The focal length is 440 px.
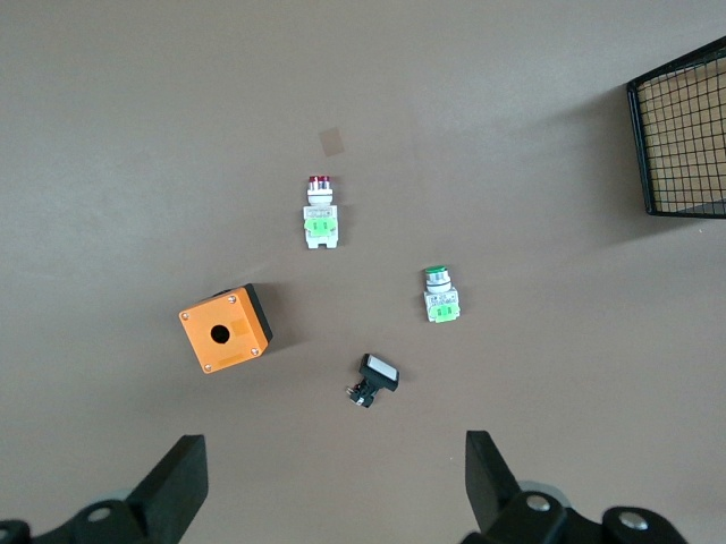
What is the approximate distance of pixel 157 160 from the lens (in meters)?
0.518

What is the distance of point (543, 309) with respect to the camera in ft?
1.799

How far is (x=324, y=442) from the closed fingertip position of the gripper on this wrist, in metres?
0.449

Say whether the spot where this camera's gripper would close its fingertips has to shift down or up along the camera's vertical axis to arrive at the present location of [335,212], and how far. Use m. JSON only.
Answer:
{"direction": "up", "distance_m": 0.136}

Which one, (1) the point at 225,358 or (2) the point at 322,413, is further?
(2) the point at 322,413

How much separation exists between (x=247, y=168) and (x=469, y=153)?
0.858ft

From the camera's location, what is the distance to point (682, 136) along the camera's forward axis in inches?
18.72

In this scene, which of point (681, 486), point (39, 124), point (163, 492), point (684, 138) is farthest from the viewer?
point (681, 486)

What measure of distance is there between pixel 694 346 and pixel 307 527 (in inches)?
22.27

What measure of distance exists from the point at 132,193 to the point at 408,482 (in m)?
0.513

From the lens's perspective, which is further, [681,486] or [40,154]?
[681,486]

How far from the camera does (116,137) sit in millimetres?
514

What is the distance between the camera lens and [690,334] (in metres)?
0.553

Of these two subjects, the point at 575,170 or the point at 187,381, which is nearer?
the point at 575,170

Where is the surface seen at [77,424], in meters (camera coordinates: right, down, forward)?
(-0.384, 0.196, 0.579)

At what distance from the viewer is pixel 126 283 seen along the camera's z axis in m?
0.545

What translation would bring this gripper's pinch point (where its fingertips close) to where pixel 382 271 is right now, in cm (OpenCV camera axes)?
(3.0, -6.9, 37.7)

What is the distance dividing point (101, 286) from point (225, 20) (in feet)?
1.150

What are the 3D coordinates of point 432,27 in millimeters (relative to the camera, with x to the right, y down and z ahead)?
(74, -281, 491)

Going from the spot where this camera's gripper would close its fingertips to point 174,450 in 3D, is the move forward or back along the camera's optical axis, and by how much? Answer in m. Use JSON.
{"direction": "back", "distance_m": 0.028}

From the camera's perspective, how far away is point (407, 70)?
0.499 m

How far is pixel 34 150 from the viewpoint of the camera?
1.695ft

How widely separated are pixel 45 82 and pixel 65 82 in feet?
0.072

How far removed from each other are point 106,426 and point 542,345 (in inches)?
22.89

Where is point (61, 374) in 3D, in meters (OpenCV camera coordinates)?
(-0.396, 0.127, 0.566)

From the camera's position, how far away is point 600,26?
0.490 meters

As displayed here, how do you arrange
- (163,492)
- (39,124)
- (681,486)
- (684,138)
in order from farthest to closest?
(681,486)
(39,124)
(684,138)
(163,492)
